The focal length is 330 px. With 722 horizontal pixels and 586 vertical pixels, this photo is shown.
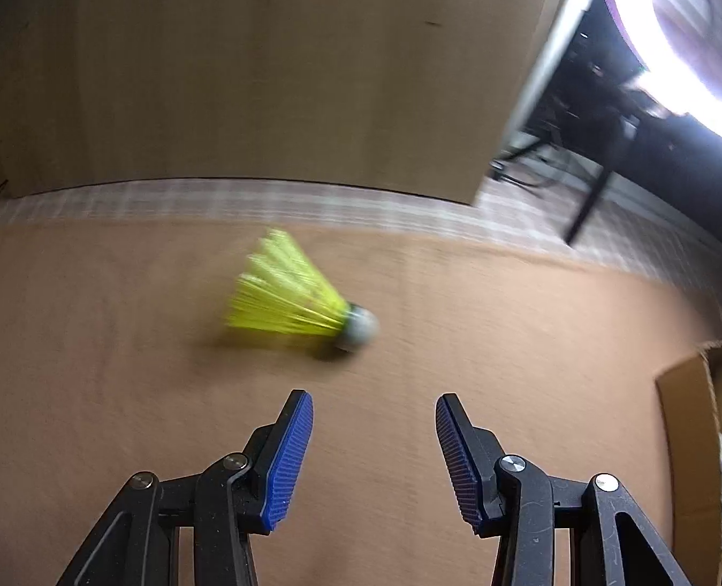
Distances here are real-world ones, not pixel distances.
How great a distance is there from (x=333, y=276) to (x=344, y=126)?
0.402ft

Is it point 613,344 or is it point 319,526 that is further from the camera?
point 613,344

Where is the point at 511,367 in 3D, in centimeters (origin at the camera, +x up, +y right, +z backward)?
(-5.1, 10.4, -20.7)

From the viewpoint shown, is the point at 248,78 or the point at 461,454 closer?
the point at 461,454

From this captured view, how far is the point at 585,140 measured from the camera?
0.978 feet

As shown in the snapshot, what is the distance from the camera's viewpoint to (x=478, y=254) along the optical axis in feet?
0.84

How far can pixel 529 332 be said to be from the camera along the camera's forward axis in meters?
0.23

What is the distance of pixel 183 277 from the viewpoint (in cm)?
20.6

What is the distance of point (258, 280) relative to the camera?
15.6cm

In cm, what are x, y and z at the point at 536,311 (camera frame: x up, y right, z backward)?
(-1.4, 13.9, -23.6)

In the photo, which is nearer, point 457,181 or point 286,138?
point 286,138

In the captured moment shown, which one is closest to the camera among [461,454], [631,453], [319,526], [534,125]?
[461,454]

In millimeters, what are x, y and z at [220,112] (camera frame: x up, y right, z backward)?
(147, -114, -220)

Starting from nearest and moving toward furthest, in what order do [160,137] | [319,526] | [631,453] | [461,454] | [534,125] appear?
[461,454] < [319,526] < [631,453] < [160,137] < [534,125]

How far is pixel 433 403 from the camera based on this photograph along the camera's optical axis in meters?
0.19

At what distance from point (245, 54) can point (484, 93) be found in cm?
18.4

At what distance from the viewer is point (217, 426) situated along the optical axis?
6.33 inches

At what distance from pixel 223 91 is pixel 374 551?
1.068ft

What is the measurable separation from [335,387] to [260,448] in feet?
0.34

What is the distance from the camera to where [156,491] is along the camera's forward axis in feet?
0.20

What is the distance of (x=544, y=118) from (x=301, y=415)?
1.235ft

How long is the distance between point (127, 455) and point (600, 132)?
1.631 feet

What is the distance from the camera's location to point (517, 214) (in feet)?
0.99
